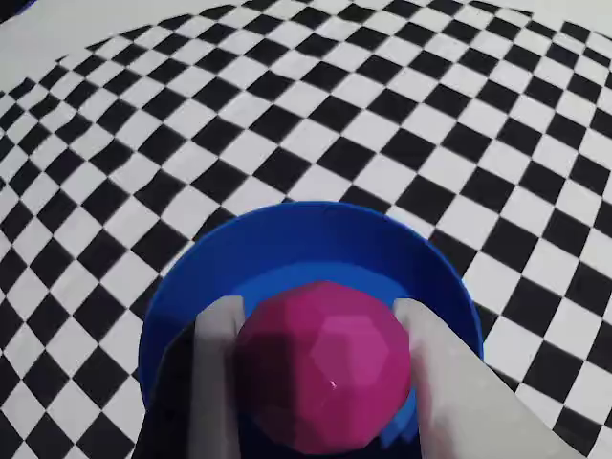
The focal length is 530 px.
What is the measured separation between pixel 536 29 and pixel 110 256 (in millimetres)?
280

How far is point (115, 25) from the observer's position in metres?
0.32

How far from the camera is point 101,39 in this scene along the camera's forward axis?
308 millimetres

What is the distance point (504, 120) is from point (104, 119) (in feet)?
0.71

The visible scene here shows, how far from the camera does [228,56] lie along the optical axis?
0.28 metres

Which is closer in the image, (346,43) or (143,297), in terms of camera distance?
(143,297)

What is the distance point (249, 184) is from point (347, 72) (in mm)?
87

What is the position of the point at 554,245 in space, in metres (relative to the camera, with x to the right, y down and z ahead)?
(0.090, 0.008, 0.208)

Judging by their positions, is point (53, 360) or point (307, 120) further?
point (307, 120)

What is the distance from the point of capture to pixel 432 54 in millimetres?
278

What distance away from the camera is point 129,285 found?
20.4 centimetres

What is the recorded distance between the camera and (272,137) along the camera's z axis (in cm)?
24.6

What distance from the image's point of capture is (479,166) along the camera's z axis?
0.23 metres

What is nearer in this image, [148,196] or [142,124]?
[148,196]

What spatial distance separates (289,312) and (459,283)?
74 mm

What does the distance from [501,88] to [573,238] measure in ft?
0.32

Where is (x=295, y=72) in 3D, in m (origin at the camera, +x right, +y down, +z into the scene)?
(-0.026, -0.083, 0.272)

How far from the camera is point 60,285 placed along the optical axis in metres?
0.20

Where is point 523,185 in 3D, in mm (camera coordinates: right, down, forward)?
(82, -19, 226)

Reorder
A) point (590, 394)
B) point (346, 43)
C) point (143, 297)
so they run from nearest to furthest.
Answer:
point (590, 394)
point (143, 297)
point (346, 43)

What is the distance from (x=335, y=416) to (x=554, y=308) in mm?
136

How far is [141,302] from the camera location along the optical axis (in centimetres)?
20.0

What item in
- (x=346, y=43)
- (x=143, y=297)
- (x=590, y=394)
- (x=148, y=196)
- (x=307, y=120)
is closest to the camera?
(x=590, y=394)
